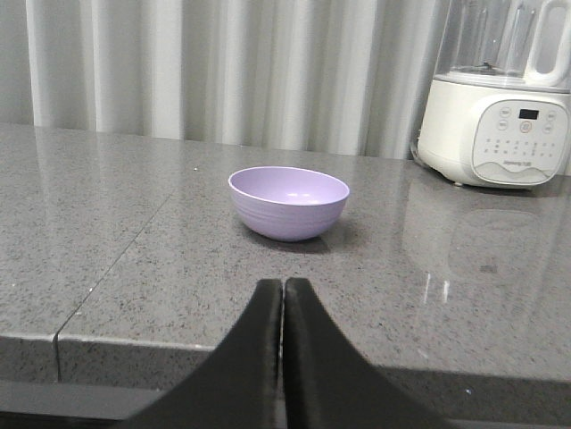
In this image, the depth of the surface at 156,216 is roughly 52 centimeters.
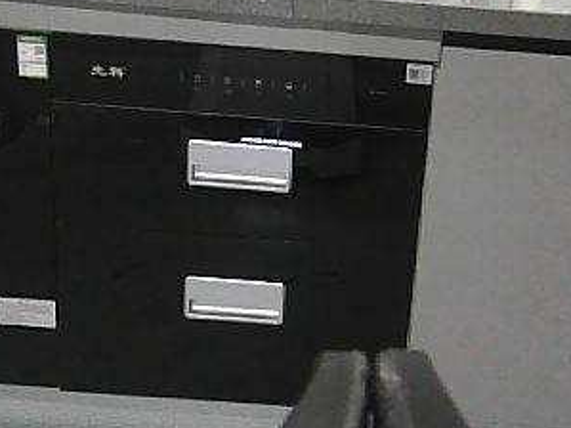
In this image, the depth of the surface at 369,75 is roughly 144 centimeters.
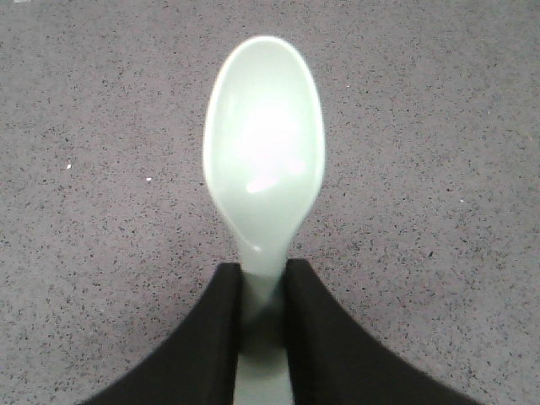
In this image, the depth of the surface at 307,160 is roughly 12 centimeters.
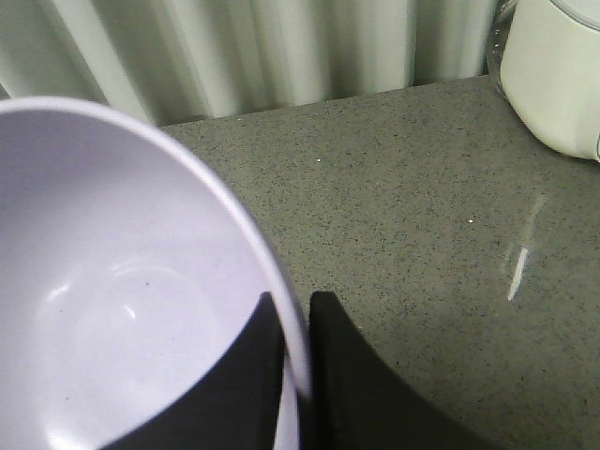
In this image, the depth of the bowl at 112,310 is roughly 17 centimeters.
